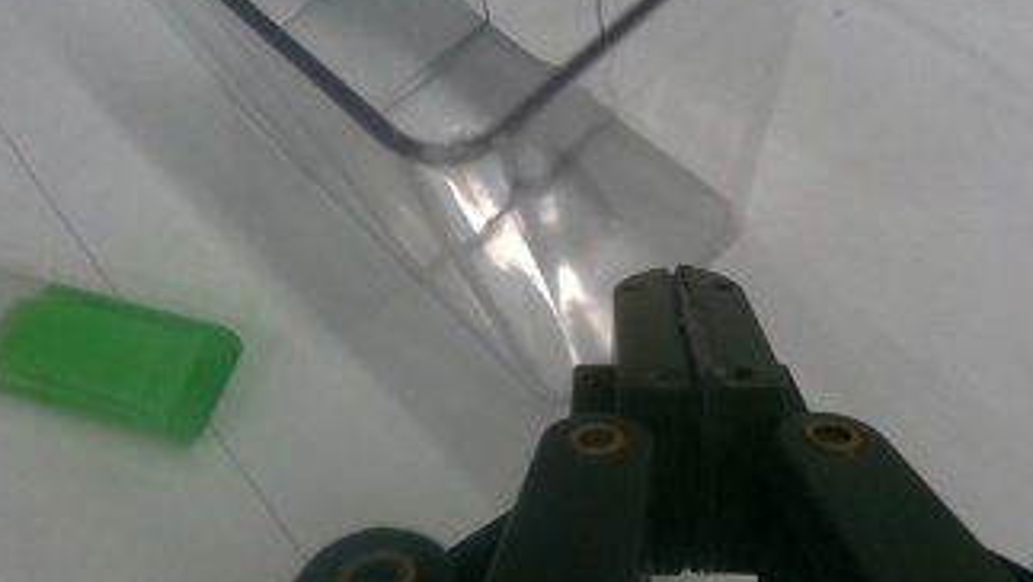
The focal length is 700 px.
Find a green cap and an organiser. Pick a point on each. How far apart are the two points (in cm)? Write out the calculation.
Green cap: pixel (119, 359), depth ≈ 13.2 cm
Organiser: pixel (503, 62), depth ≈ 17.5 cm
Difference across the image ≈ 9.7 cm
Depth difference = 17.5 − 13.2 = 4.3 cm
Total distance = √(difference across the image² + depth difference²) = √(9.7² + 4.3²) = 10.6 cm
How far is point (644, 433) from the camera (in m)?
0.072
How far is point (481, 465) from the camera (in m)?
0.134
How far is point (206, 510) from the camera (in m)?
0.133
